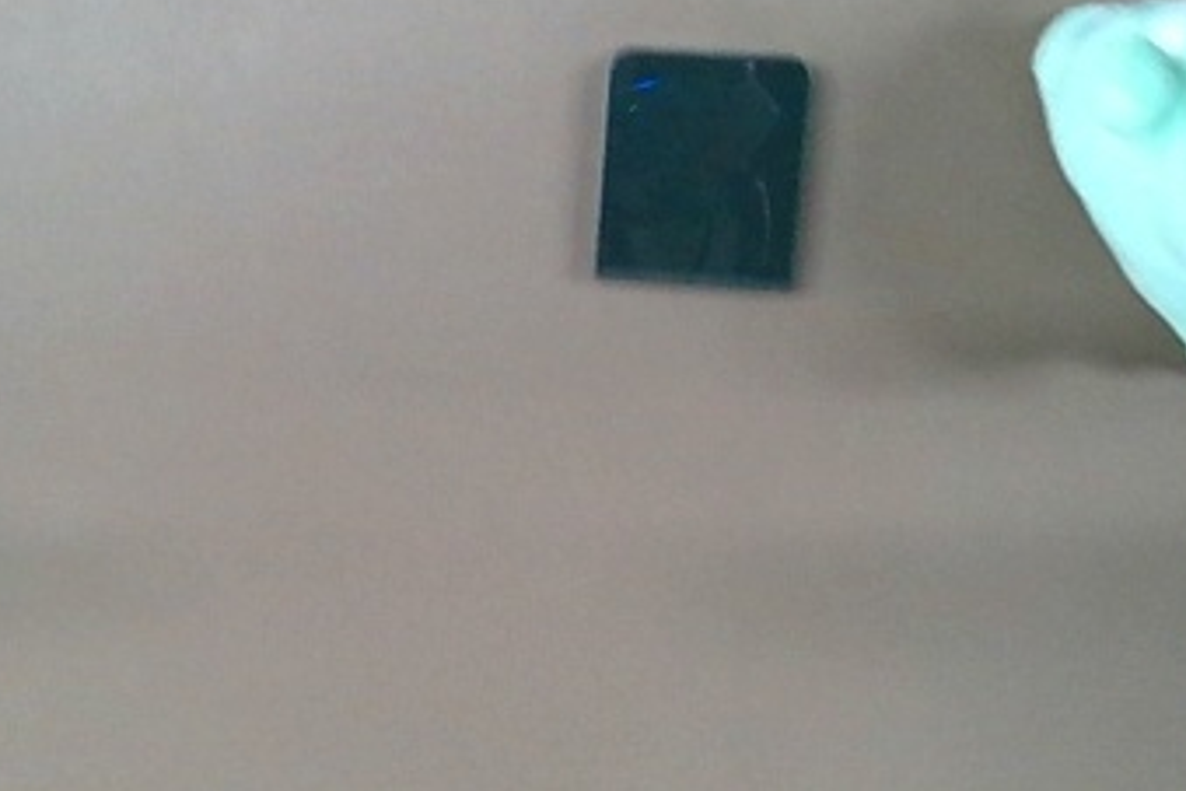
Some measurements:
Would you mind estimating how wide the phone is?
Answer:
7.6 cm
